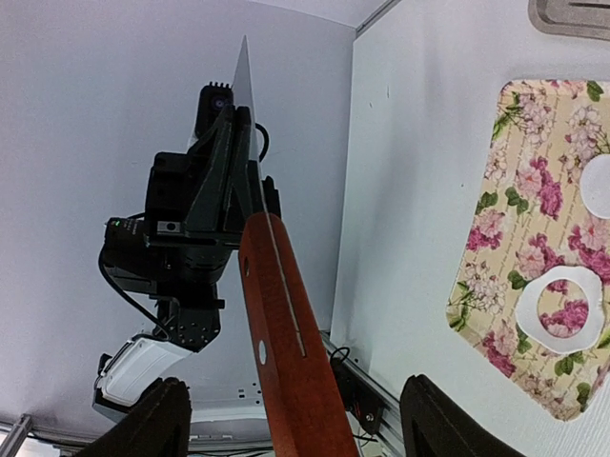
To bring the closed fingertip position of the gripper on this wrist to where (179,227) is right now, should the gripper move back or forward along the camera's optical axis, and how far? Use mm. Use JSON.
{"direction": "forward", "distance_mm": 126}

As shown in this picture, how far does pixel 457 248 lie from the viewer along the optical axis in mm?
383

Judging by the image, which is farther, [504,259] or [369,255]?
[369,255]

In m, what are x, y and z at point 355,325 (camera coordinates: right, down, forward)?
(0.113, 0.187, 0.614)

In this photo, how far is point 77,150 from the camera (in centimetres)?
54.9

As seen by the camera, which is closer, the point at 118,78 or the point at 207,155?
the point at 207,155

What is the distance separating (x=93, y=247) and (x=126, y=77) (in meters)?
0.354

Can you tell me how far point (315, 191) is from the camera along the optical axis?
71.0cm

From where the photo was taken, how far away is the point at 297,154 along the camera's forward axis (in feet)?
2.274

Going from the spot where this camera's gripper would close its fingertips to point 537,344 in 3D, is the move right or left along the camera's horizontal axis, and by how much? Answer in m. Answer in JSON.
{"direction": "right", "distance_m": 0.233}

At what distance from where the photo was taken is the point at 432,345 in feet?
1.331

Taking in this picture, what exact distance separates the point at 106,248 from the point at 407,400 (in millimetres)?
264

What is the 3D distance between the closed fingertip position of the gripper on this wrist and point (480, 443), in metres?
0.055

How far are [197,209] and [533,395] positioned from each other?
338 mm

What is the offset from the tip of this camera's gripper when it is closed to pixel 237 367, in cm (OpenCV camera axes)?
(-13.5, 25.6, 58.2)

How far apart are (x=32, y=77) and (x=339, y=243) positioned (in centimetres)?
79.3

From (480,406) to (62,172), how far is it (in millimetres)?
797

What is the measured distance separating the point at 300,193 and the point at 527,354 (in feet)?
1.754

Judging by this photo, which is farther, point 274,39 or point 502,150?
point 274,39

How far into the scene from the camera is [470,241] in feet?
1.134

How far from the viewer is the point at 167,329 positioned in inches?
11.93

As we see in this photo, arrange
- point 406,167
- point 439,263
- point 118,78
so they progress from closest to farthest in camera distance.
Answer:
point 439,263 < point 406,167 < point 118,78

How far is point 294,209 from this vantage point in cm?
69.7

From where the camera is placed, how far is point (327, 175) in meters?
0.715

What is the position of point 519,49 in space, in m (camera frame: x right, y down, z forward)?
(0.254, -0.205, 0.277)

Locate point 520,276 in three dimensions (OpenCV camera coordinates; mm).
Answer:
(229, 49, 282)

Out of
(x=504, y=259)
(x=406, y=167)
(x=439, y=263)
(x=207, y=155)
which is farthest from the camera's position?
(x=406, y=167)
